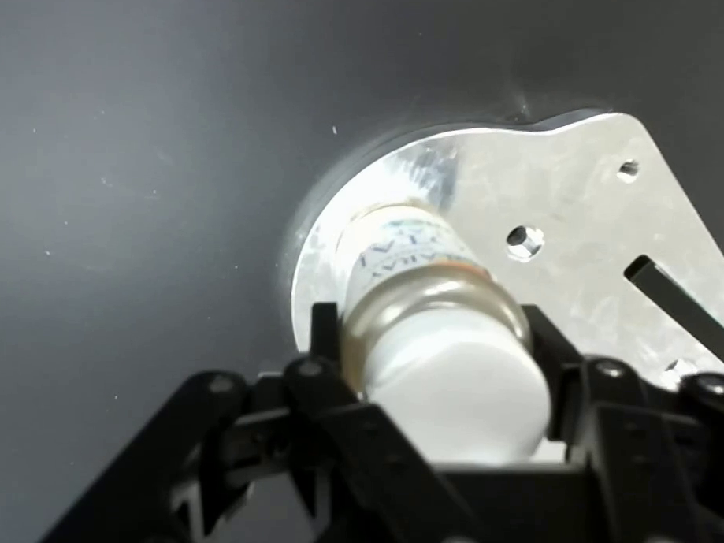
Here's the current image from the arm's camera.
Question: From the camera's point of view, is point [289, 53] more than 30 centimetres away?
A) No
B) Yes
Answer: A)

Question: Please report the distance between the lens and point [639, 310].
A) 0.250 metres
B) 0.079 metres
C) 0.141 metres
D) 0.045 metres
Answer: A)

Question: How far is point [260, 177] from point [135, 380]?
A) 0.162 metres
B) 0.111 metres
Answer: B)

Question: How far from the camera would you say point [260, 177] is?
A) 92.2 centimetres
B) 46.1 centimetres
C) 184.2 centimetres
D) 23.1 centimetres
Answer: D)

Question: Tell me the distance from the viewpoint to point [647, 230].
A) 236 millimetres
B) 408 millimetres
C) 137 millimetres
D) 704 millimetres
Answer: A)

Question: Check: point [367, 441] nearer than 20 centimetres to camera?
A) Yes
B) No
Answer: A)

